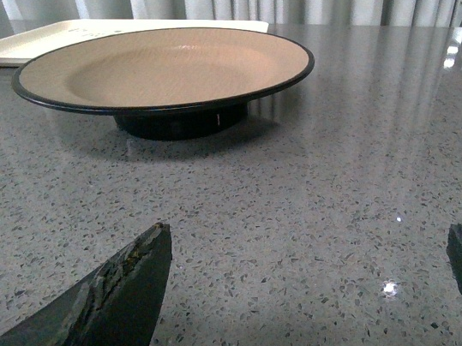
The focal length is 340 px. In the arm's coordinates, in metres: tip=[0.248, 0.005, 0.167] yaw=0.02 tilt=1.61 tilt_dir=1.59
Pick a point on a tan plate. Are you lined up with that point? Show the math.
Tan plate: at (185, 69)
Where the gripper would land if lowered straight down: (300, 341)
Error right in the image ~ -0.099 m
Error up in the image ~ 0.261 m
Image right, in the arm's axes = (cos(yaw), sin(yaw)) = (cos(0.02), sin(0.02)) = (1.000, 0.020)
Image up, in the arm's axes = (-sin(yaw), cos(yaw)) = (-0.020, 1.000)
Move = error right * image right + error up * image up = -0.099 * (1.000, 0.020) + 0.261 * (-0.020, 1.000) = (-0.104, 0.259) m
Goal = tip + move = (0.248, 0.005) + (-0.104, 0.259) = (0.144, 0.264) m
Distance to move = sqrt((-0.104)**2 + 0.259**2) = 0.279 m
Lined up (within 0.02 m)? 0.279 >= 0.02, so no
